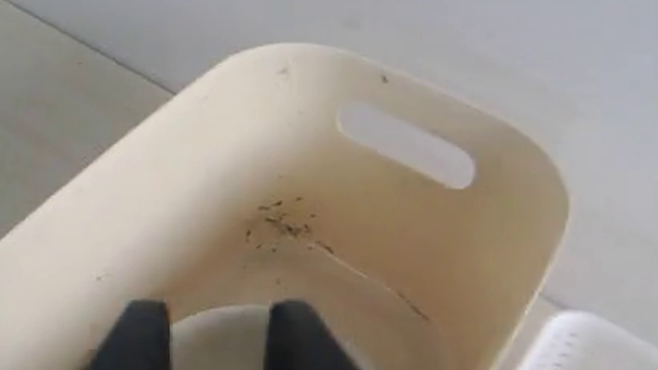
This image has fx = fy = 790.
my fingertips and the white basket @ 586,369, less than 200 mm apart? Write 1 for yes and 0 for no. -> 0
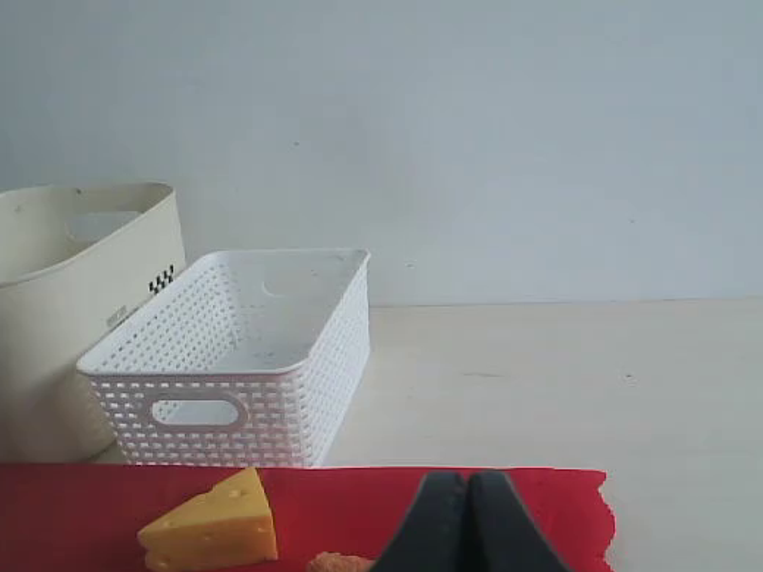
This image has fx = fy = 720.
my fingertips and the cheese @ 223,528, less than 200 mm apart? Write 1 for yes and 0 for no. -> 0
